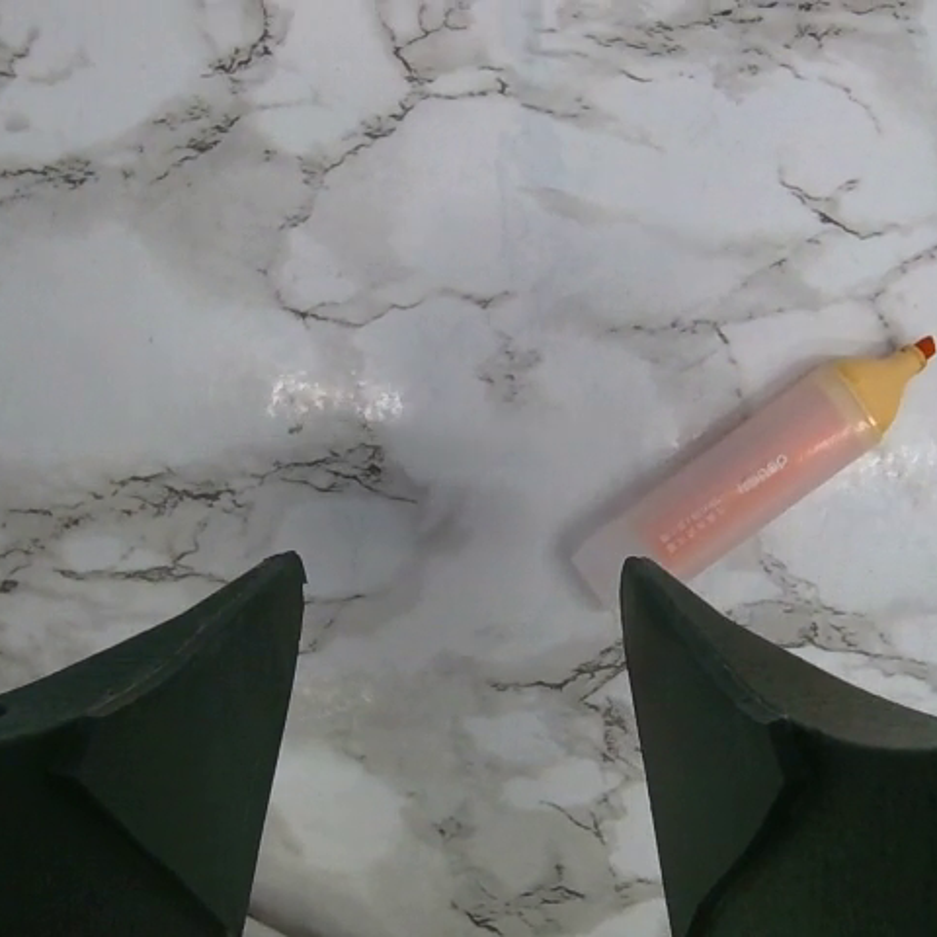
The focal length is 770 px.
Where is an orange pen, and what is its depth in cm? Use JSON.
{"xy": [834, 414], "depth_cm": 18.1}
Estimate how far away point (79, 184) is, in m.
0.177
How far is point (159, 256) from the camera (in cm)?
18.0
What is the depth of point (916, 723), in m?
0.071
